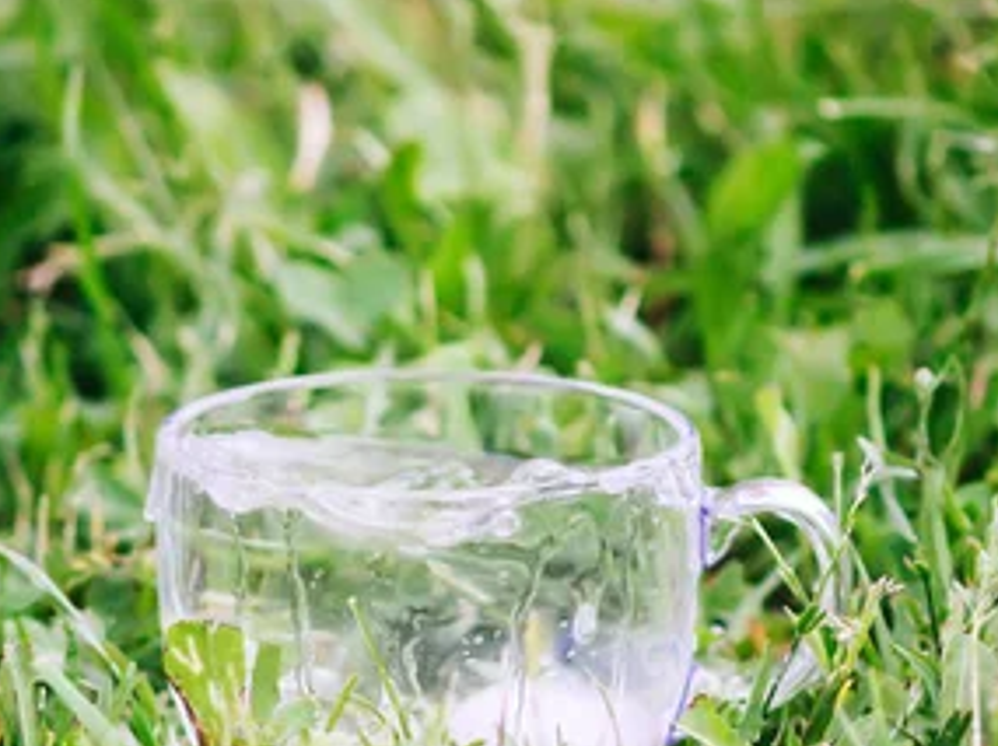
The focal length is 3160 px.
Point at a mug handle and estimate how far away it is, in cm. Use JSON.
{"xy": [796, 516], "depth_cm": 52.8}
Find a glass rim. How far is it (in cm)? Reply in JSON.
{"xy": [456, 376], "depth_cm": 57.0}
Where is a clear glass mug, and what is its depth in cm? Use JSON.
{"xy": [456, 555], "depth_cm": 52.4}
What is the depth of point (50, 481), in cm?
62.3
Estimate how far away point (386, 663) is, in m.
0.54
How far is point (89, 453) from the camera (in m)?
0.63
